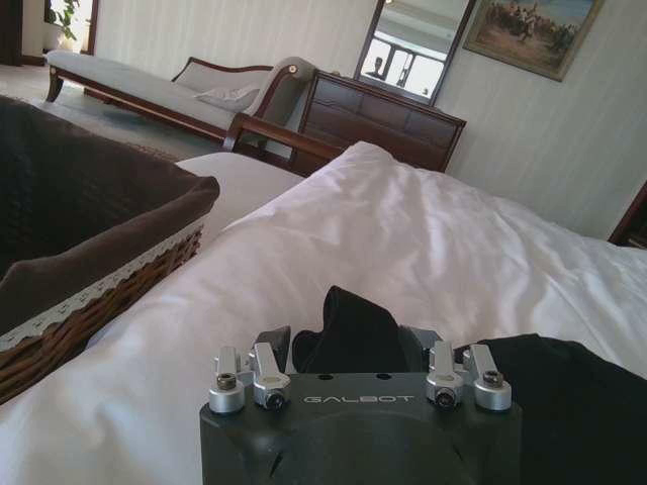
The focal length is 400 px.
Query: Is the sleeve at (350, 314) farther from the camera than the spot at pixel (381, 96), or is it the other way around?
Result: The spot at pixel (381, 96)
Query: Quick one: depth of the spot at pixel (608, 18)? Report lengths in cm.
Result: 289.4 centimeters
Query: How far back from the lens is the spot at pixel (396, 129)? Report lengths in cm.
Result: 293.6 centimeters
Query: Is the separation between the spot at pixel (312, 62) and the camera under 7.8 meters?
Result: Yes
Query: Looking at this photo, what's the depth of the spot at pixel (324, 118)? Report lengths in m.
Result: 3.004 meters
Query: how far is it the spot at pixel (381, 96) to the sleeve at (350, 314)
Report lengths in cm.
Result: 289.2 centimeters
